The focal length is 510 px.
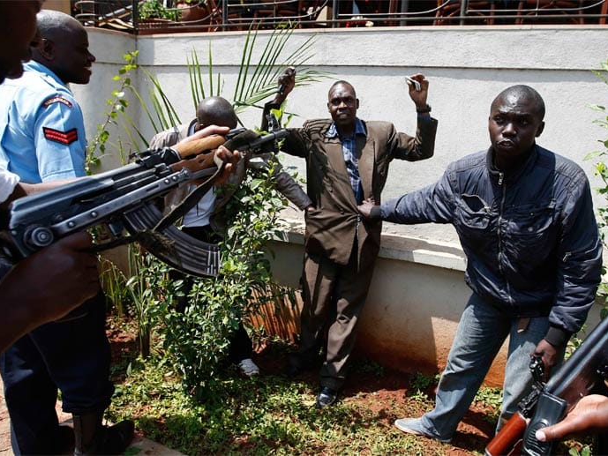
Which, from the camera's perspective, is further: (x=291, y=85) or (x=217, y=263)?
(x=291, y=85)

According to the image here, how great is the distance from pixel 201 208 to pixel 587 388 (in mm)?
2559

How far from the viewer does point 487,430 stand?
3456 millimetres

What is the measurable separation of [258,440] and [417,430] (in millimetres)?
1036

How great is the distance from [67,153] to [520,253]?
2.35m

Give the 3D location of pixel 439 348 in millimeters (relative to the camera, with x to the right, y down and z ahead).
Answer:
(1023, 916, 3860)

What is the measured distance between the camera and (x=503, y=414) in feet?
9.48

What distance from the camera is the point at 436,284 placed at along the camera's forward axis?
3.78 meters

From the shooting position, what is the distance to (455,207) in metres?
3.00

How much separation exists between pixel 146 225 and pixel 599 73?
3.11 metres

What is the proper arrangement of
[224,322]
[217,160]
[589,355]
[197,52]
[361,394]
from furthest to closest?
[197,52], [361,394], [224,322], [217,160], [589,355]

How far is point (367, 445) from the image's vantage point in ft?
10.6

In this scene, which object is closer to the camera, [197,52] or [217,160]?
[217,160]

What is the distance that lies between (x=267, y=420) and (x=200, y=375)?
55cm

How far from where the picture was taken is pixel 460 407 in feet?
10.5

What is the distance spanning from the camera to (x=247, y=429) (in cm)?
328

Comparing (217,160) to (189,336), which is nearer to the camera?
(217,160)

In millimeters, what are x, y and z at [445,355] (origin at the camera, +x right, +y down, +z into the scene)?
(1066, 966, 3847)

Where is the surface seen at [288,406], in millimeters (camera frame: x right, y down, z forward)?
(-111, 1244, 3555)

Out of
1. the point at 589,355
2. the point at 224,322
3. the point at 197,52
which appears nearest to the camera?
the point at 589,355

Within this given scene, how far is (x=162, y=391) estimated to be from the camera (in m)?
3.66

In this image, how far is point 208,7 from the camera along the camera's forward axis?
656cm

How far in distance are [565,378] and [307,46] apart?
3281mm
